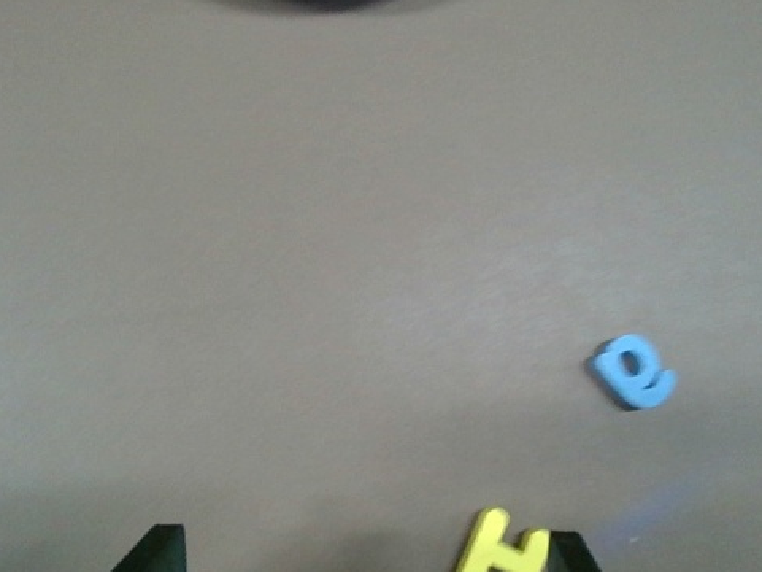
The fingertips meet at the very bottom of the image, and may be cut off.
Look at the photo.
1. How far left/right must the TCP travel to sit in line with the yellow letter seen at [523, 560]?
In the left-right direction, the yellow letter seen at [523, 560] is displaced from the claw by 0.055 m right.
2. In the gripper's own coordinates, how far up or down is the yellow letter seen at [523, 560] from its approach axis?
The up/down offset of the yellow letter seen at [523, 560] from the tool axis, in the gripper's frame, is 0.034 m down.
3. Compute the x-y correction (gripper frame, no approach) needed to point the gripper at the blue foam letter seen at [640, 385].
To line the gripper up with the blue foam letter seen at [640, 385] in its own frame, it should move 0.108 m right and 0.030 m up.
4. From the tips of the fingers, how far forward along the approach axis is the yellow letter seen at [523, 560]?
The remaining forward travel before the fingers are even with the yellow letter seen at [523, 560] is 0.071 m.
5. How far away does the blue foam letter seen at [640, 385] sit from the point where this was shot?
The distance from the camera to the blue foam letter seen at [640, 385] comes out to 0.257 m.
